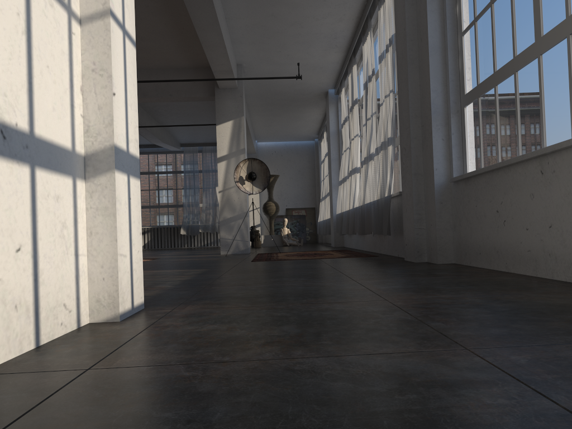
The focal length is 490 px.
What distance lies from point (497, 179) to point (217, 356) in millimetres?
3191

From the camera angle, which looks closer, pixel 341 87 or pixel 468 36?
pixel 468 36

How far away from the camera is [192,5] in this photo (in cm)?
660

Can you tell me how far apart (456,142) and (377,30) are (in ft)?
12.7

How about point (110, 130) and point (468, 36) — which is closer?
point (110, 130)

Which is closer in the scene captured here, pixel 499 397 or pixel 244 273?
pixel 499 397

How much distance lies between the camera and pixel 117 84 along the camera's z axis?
231cm

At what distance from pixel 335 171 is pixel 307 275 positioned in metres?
8.45

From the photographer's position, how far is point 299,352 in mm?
1508

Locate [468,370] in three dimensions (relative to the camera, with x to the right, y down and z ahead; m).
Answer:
(0.41, 0.37, 1.25)

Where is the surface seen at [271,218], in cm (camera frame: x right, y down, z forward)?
(-117, -23, 1613)

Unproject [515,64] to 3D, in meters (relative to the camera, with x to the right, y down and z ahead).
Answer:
(1.63, -1.25, 3.85)

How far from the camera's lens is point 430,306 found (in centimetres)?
231

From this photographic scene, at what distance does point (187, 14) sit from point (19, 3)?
686cm

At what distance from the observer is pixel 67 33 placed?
6.87 ft

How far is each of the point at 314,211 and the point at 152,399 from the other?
18.2 m

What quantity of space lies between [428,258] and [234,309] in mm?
3366

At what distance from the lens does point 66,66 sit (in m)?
2.07

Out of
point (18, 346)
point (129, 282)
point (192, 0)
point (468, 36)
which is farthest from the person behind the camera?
point (192, 0)

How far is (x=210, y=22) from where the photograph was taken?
7152 mm

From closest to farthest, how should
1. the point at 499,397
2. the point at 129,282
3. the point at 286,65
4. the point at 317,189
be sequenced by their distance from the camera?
the point at 499,397
the point at 129,282
the point at 286,65
the point at 317,189

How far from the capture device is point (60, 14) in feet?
6.68

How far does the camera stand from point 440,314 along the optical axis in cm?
208
